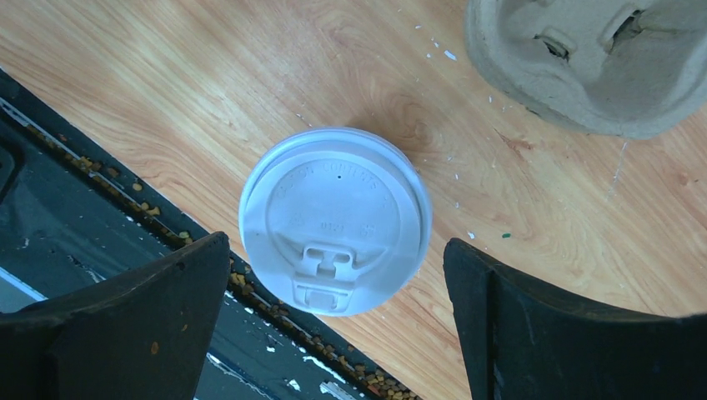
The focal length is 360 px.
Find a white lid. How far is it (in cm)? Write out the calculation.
Pixel: (334, 212)
Endpoints: (247, 253), (424, 188)
Size in pixels = √((424 − 247)² + (253 − 188)²) = 189 px
Real size ≈ 8.4 cm
Depth = focal length × real size / size in pixels = 360 × 8.4 / 189 = 16.0 cm
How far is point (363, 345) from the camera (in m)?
0.302
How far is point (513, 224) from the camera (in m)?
0.256
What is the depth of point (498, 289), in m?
0.093
